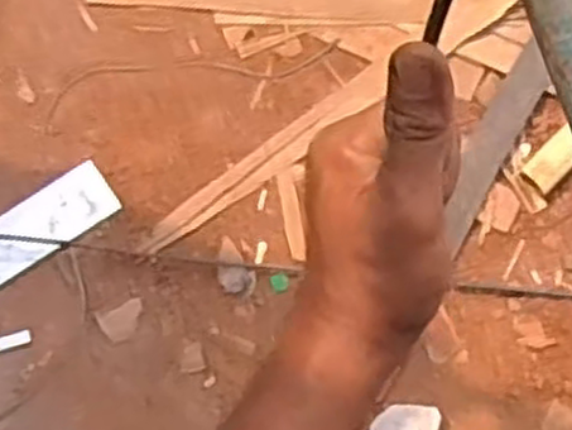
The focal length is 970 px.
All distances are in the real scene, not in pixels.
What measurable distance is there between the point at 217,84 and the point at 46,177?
1.011 feet

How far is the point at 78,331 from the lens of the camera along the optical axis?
142.1 centimetres

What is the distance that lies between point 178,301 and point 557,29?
1.174 meters

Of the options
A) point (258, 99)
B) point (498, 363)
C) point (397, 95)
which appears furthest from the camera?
point (258, 99)

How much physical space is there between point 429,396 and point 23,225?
659mm

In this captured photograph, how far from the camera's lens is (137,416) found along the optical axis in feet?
4.584

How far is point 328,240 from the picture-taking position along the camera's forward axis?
1.317 ft

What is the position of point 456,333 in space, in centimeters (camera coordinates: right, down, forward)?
(25.0, 17.3, 142.1)

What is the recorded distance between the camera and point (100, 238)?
146.2 centimetres

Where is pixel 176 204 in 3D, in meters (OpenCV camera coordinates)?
(-0.167, -0.017, 1.489)

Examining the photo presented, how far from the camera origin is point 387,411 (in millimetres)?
1361

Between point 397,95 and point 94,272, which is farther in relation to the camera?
point 94,272

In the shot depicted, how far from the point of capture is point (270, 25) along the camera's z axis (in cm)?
159.8

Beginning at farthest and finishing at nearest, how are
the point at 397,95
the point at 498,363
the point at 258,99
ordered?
the point at 258,99 → the point at 498,363 → the point at 397,95

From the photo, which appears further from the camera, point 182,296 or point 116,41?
point 116,41

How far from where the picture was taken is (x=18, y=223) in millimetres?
1490

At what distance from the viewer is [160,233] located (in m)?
1.462

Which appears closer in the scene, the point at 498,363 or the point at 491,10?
the point at 498,363

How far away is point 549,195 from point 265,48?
1.681ft

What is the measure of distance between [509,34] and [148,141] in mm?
610

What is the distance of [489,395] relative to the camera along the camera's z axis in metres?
1.395

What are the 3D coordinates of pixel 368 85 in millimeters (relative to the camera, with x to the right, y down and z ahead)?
(131, -207, 1546)

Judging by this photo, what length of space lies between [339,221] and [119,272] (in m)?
1.079
